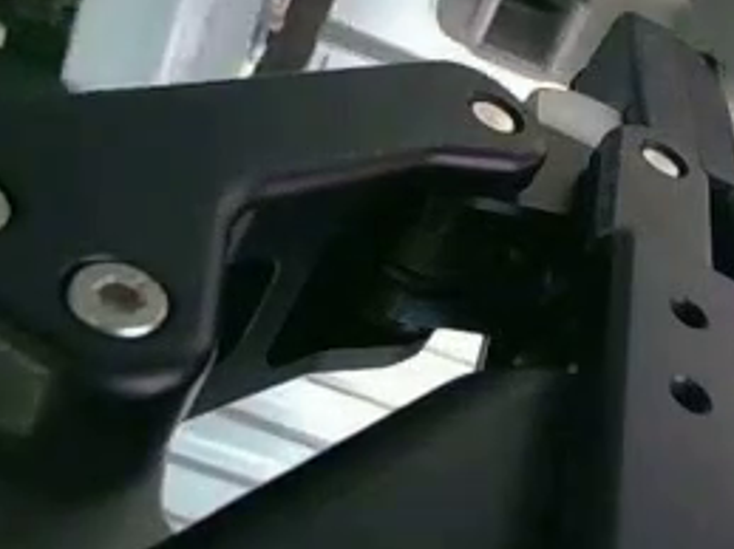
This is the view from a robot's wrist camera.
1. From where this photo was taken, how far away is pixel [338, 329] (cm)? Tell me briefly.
I'd say 11.5 centimeters.
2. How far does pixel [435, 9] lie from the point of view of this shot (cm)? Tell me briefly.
37.2 centimeters or so.
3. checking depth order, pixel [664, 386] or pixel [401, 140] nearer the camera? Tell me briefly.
I'd say pixel [664, 386].
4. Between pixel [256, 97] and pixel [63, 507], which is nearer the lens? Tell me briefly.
Pixel [63, 507], it seems.
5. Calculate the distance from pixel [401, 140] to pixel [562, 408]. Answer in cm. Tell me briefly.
~3.1 centimeters
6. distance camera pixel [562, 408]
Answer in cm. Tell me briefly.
Pixel [562, 408] sits about 9.0 centimeters away.
